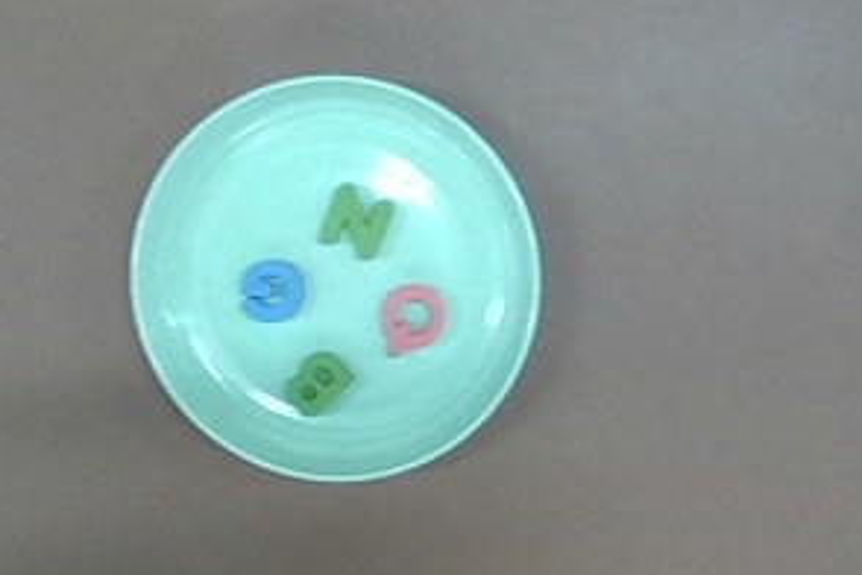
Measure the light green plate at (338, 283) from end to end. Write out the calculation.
Real span ≈ 19.6 cm
Opposite edges: (133, 278), (538, 278)
Span in pixels = 538 - 133 = 405 px
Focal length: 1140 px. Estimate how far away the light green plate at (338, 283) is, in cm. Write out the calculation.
Depth = focal length × real span / span in pixels = 1140 × 19.6 / 405 = 55.2 cm
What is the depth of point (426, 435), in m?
0.573
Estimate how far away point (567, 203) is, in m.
0.574
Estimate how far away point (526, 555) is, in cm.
60.1
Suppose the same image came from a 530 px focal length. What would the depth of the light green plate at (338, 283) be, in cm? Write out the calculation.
Depth = focal length × real span / span in pixels = 530 × 19.6 / 405 = 25.6 cm
